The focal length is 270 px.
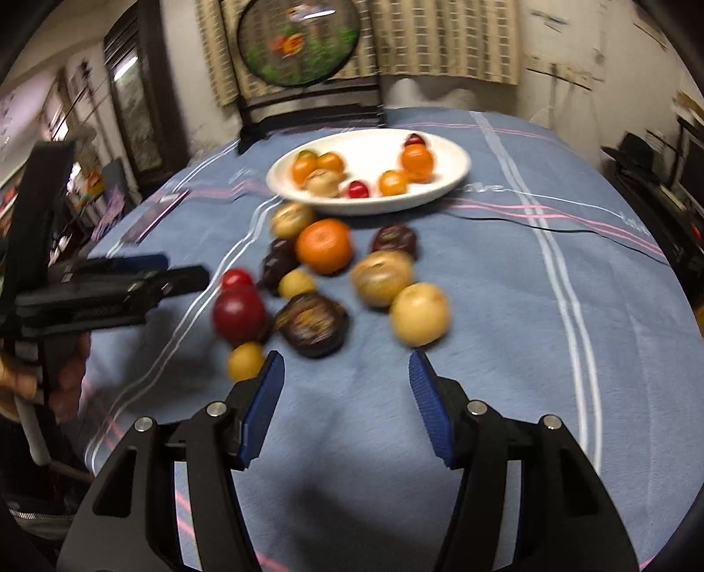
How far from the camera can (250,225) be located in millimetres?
294

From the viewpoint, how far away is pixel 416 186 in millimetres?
296

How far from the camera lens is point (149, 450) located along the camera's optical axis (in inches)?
1.92

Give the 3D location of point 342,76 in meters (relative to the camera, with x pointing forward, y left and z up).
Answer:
(0.829, 0.024, 0.829)

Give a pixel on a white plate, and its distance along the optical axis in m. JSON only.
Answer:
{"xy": [453, 176], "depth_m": 0.257}

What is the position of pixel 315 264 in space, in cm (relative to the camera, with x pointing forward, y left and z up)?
(21.1, 2.6, 1.8)

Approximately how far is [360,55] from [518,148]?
0.81m

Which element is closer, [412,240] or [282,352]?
[282,352]

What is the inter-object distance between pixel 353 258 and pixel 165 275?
0.492ft

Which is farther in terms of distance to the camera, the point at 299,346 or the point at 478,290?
the point at 478,290

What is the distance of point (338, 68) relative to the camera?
0.44m

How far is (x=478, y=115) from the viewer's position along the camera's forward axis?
50.2cm

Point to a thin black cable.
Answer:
(550,229)

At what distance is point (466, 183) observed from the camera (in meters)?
0.29

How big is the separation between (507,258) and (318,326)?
0.17 meters

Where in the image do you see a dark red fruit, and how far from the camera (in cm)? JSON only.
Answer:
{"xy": [239, 313], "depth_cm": 16.3}

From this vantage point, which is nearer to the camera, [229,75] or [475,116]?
[475,116]

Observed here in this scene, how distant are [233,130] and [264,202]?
1.34 m

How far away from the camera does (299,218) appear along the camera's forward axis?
24.2 cm

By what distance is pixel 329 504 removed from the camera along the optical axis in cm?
10.2
